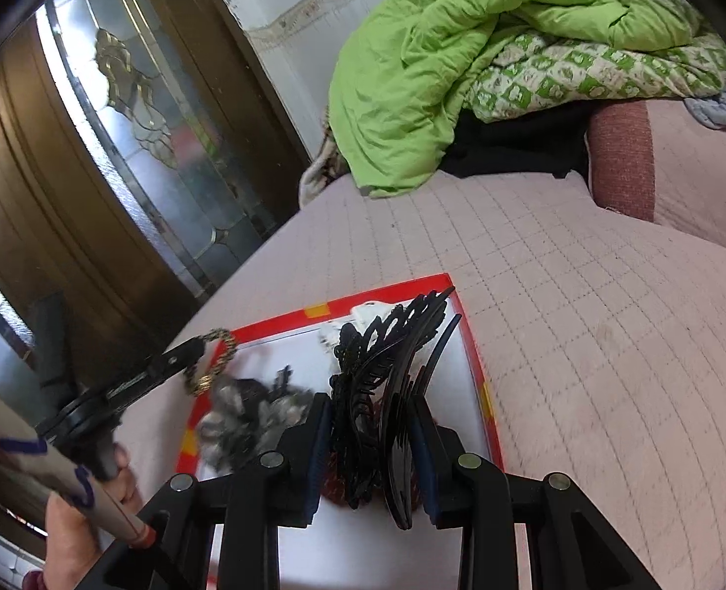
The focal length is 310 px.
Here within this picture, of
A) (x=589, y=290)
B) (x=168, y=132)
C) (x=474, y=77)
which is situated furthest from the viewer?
(x=168, y=132)

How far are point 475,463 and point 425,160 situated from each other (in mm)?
474

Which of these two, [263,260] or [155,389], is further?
[263,260]

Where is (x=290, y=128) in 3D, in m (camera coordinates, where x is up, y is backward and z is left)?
(0.570, -0.900, 0.246)

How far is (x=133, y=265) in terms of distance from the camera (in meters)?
0.640

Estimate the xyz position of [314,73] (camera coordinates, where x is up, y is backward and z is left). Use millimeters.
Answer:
(744, -805, 160)

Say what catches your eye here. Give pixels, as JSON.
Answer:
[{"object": "box", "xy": [476, 348]}]

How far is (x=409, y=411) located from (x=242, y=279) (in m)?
0.476

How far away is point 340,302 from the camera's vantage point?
30.3cm

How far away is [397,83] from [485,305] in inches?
15.07

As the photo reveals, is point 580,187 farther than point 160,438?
Yes

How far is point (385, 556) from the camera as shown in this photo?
0.138 meters

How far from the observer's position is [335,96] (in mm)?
544

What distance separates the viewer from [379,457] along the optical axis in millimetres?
103

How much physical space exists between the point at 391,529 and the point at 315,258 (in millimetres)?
368

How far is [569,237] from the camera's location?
297 millimetres

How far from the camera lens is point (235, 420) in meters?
0.207

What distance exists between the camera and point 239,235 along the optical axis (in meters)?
0.881
